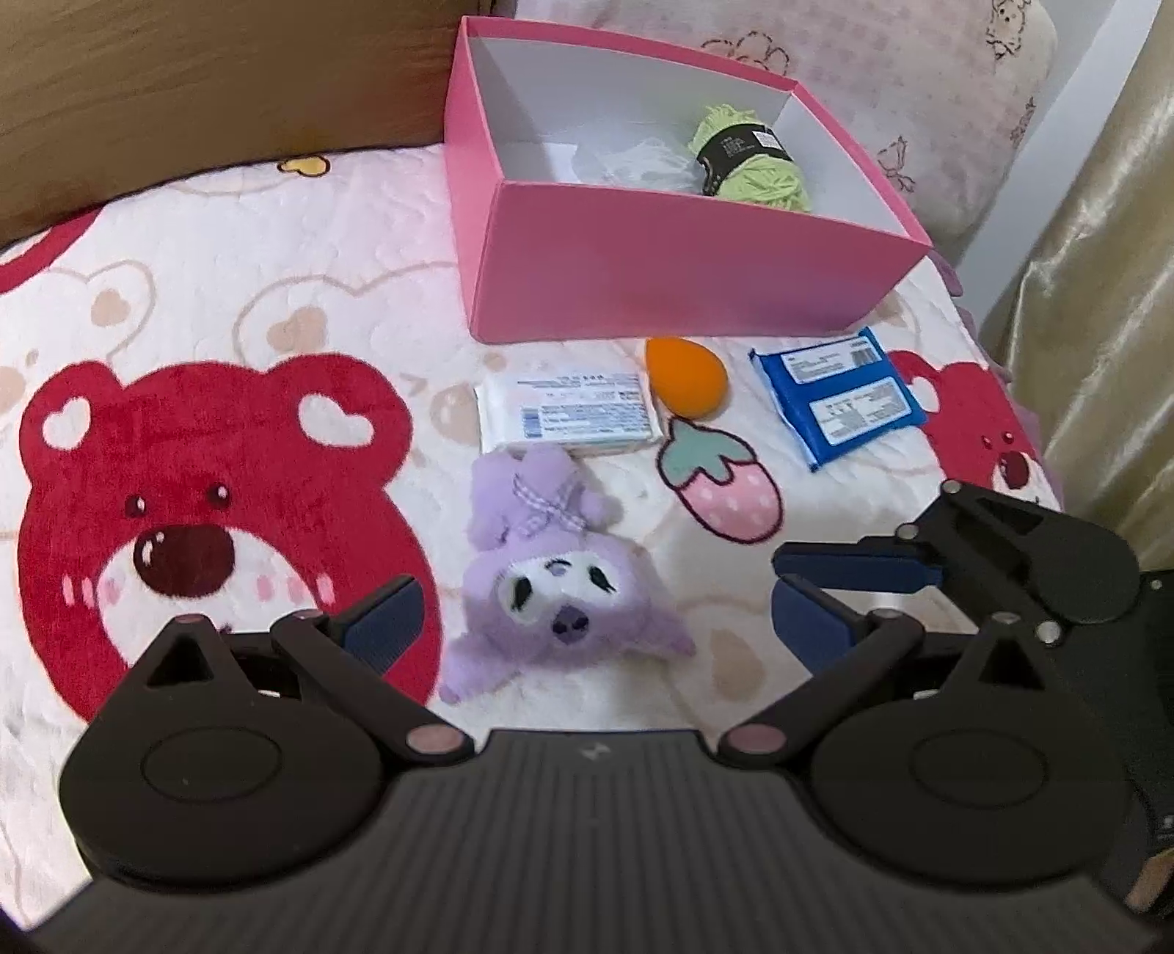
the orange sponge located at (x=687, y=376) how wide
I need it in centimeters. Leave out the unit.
4.3
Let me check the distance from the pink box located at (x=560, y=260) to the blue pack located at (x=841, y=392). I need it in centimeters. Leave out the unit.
20.5
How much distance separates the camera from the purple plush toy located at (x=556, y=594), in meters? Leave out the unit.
0.203
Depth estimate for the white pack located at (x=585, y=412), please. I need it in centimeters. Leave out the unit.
26.6
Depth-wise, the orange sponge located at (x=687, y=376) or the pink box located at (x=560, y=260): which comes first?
pink box
